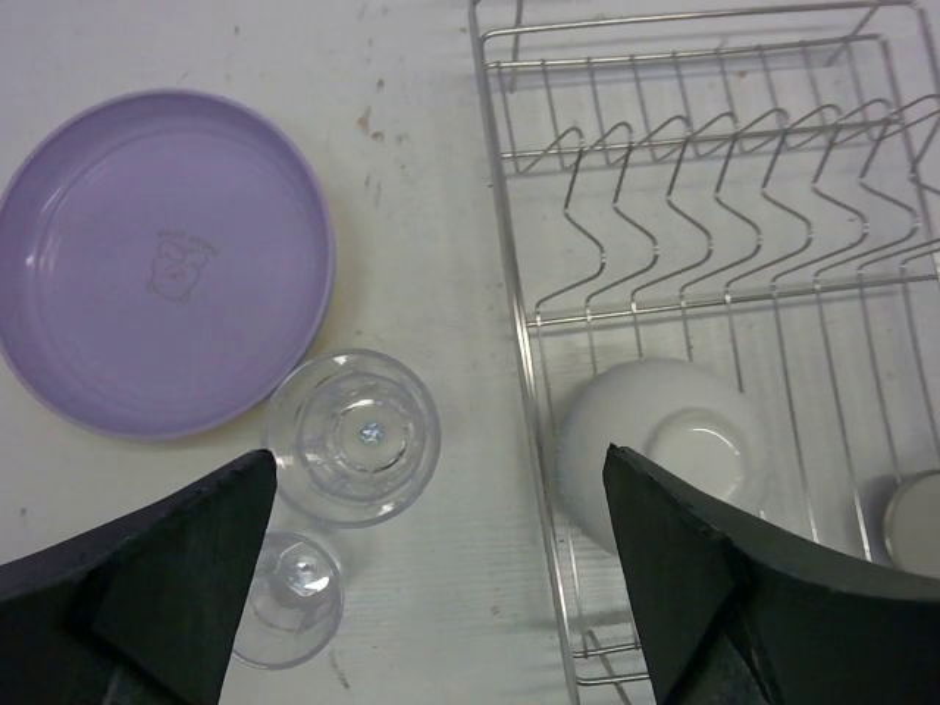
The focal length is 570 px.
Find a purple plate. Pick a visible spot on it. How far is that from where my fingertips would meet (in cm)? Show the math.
Where the fingertips would meet: at (447, 451), depth ≈ 14.8 cm
Purple plate: at (162, 265), depth ≈ 33.7 cm
Forward = object depth − fingertip depth = 33.7 − 14.8 = 18.9 cm
Right of the fingertips ≈ -18.0 cm
Down from the fingertips ≈ -7.9 cm
Total distance = √(forward² + right² + down²) = √(18.9² + (-18.0)² + (-7.9)²) = 27.3 cm
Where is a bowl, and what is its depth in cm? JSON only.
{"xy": [661, 448], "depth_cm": 27.4}
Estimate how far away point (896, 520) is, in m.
0.34
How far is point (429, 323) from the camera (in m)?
0.37
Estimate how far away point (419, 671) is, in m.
0.34
